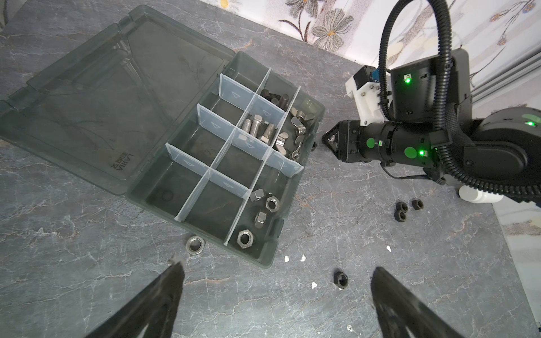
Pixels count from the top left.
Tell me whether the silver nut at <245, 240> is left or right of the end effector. left
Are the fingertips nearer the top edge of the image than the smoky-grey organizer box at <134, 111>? no
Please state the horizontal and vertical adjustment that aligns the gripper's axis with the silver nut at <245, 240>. left 1.8 in, down 5.3 in
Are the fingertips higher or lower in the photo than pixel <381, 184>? lower
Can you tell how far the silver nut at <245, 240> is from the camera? about 11.4 in
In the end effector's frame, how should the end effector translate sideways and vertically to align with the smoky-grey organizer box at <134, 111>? left 8.8 in, up 1.0 in
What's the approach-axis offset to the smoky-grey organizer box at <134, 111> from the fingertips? about 9.7 in
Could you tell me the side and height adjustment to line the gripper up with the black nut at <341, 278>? right 4.4 in, down 8.5 in
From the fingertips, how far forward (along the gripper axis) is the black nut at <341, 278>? about 5.7 in
